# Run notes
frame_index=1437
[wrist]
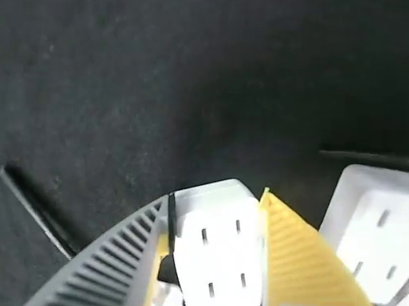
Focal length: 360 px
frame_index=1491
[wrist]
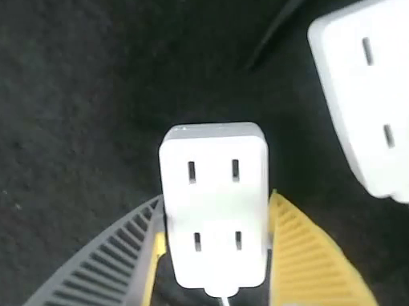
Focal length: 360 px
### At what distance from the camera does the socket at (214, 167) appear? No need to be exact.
0.10 meters

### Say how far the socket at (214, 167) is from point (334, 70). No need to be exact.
0.04 meters

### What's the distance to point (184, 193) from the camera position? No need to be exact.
0.10 meters

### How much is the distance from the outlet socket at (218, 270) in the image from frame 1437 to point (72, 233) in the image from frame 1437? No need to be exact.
0.06 meters

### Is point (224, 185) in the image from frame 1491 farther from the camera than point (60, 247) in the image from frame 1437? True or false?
false

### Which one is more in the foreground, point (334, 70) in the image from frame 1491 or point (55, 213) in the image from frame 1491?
point (334, 70) in the image from frame 1491

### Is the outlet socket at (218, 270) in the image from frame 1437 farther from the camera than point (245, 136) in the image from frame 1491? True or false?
true

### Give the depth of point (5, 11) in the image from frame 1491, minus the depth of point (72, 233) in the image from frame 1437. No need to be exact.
-0.03 meters

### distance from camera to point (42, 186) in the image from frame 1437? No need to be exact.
0.13 meters

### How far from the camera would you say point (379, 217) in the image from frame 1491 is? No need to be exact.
0.12 meters

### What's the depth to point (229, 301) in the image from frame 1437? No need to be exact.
0.13 meters

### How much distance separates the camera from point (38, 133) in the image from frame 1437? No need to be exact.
0.12 meters

